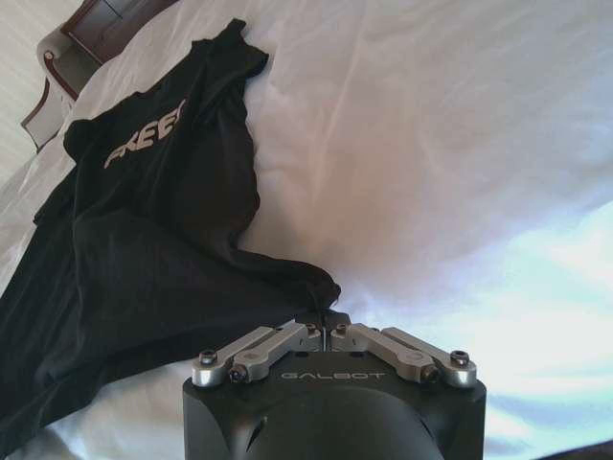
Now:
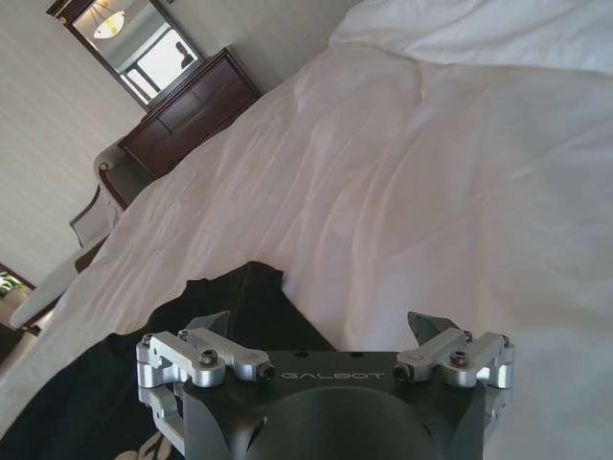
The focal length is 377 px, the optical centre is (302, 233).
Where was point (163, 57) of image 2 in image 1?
out of view
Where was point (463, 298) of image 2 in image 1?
[345, 46]
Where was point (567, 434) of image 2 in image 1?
[380, 85]
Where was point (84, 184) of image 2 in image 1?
[29, 79]
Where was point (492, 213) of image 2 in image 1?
out of view
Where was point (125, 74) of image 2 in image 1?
out of view
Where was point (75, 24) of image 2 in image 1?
out of view
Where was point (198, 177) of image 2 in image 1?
[153, 43]
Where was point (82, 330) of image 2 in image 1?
[60, 175]
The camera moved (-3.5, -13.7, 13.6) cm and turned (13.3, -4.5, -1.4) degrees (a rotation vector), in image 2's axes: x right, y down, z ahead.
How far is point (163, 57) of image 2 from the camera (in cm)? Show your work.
Same point in image 1: out of view, so can't triangulate
Estimated depth ≈ 307.3 cm
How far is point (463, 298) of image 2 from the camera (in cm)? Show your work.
Same point in image 1: (345, 46)
Lens distortion: small
With the camera's turn undone = (345, 46) rotated by (-13.3, 4.5, 1.4) degrees = (374, 145)
Disparity in y = 145 − 298 = -153 px
Pixels from centre = 145 − 233 = -88 px
Depth = (focal length × move down − pixels from centre × move ahead) ÷ disparity = (377 × (-13.7) − (-88) × 13.6) ÷ (-153) = (-5164.9 − (-1196.8)) ÷ (-153) = -3968.1 ÷ (-153) = 25.9 cm
